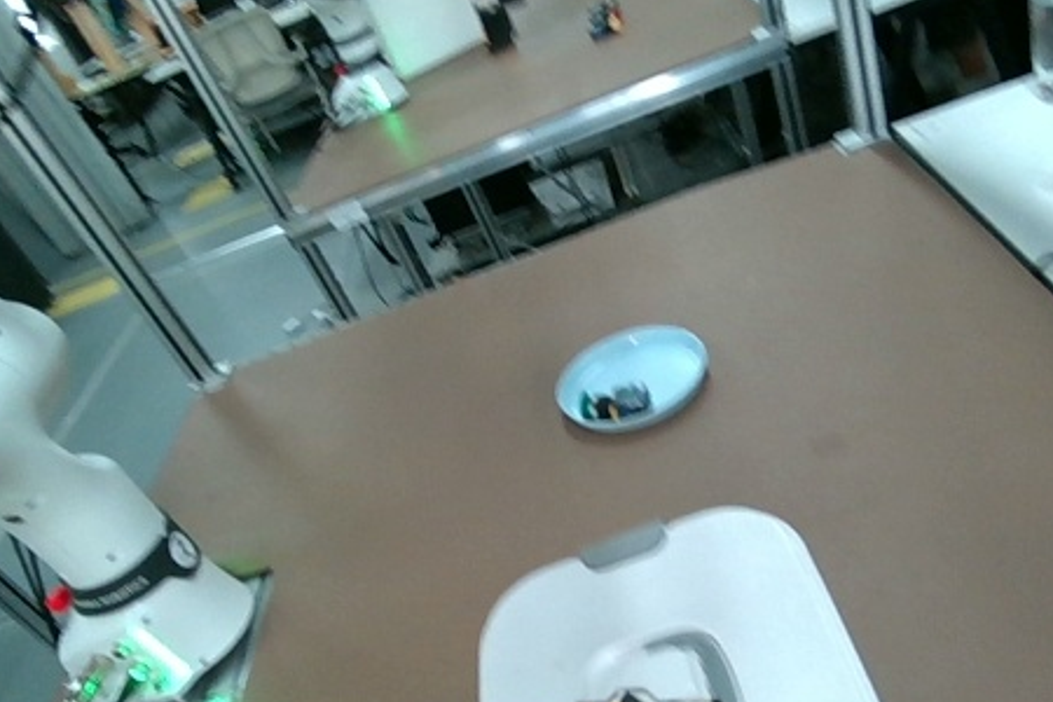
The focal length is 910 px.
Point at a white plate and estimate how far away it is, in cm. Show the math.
Pixel: (656, 359)
Endpoints: (560, 404), (705, 356)
Span in pixels = sqrt((705 - 560)^2 + (404 - 356)^2) = 153 px
Real span: about 18.0 cm
Depth = focal length * real span / span in pixels = 910 * 18.0 / 153 = 107.1 cm
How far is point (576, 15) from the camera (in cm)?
264.6
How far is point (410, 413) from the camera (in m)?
1.223
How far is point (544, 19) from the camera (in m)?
2.726
